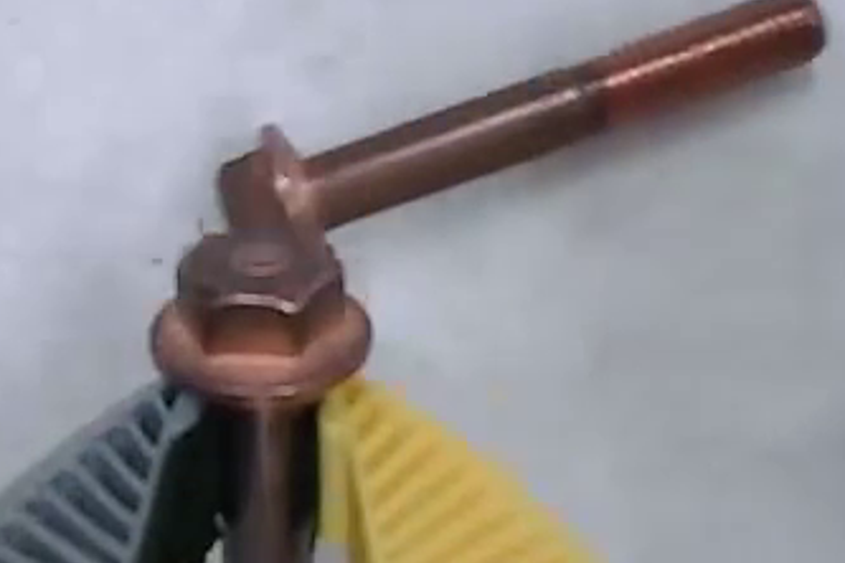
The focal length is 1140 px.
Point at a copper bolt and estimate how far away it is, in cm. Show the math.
Pixel: (772, 34)
Endpoints: (225, 199), (822, 36)
Size in the image = √((822 - 225)² + (199 - 36)²) = 619 px
Real size ≈ 7.6 cm
Depth = focal length × real size / size in the image = 1140 × 7.6 / 619 = 14.0 cm
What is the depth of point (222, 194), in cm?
15.2
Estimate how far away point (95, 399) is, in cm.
16.5
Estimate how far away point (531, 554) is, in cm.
9.3
